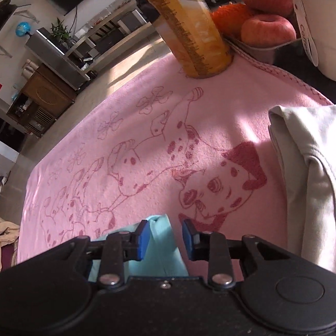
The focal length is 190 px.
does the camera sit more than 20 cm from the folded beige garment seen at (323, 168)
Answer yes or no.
no

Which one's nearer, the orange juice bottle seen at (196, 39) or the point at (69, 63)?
The orange juice bottle seen at (196, 39), I think.

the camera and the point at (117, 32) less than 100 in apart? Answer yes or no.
yes

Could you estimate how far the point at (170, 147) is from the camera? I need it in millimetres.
Maybe 248 mm.

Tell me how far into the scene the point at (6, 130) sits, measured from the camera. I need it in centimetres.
305.9 cm from the camera.

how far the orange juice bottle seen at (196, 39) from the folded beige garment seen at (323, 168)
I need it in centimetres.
Around 23.2 cm, point to point.

